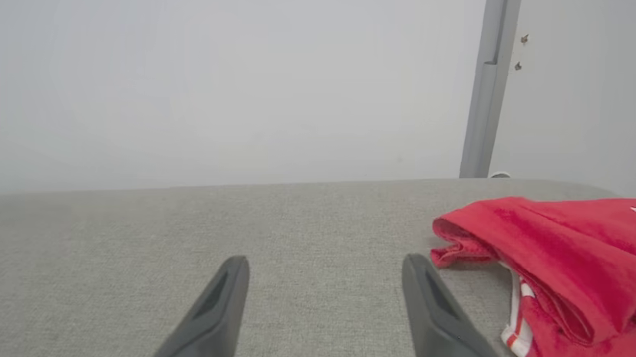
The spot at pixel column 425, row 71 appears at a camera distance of 0.566 m.
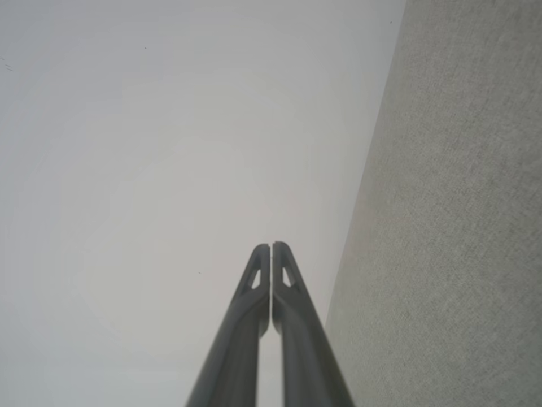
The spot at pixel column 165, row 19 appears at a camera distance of 0.443 m.
